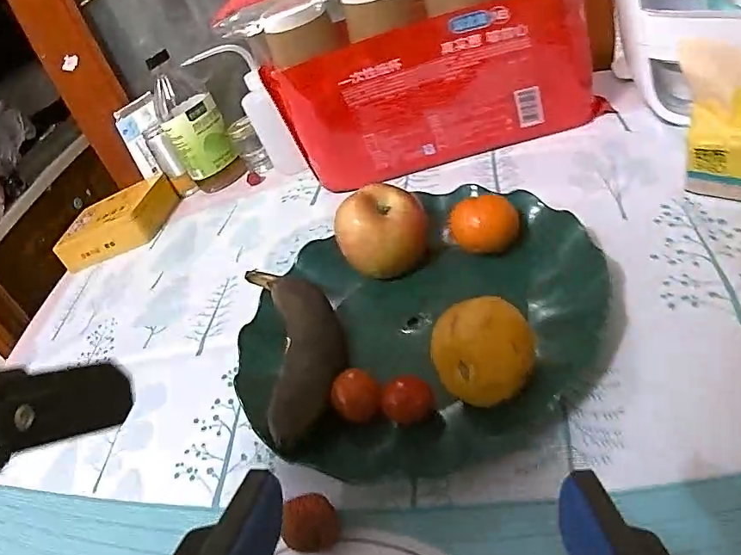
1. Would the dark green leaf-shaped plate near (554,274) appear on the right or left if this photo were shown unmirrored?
Right
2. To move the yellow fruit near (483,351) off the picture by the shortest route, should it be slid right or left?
Right
